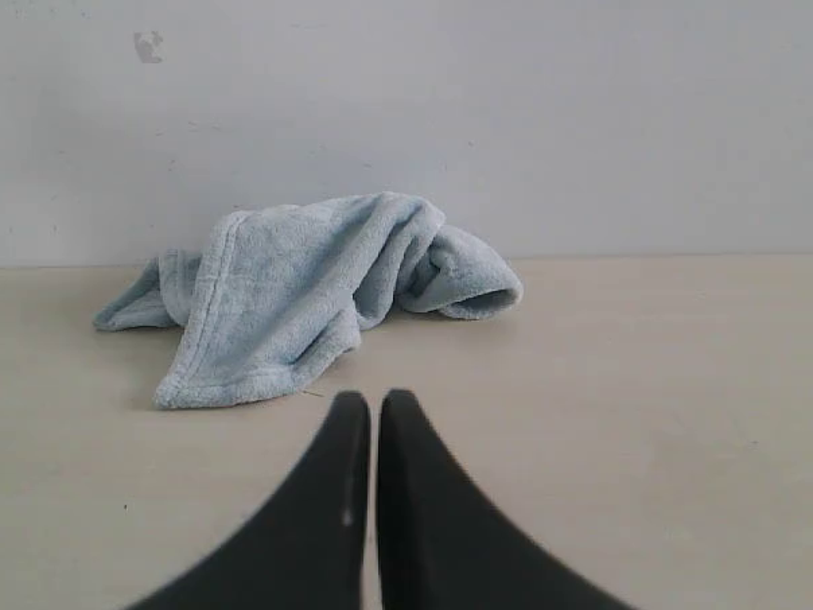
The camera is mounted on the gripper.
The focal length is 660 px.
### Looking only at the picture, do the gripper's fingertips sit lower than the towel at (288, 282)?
yes

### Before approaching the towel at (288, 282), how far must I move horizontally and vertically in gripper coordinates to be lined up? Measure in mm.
70 to the left and 136 down

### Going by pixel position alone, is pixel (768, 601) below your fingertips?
yes

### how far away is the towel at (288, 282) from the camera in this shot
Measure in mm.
545

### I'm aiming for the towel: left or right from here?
left

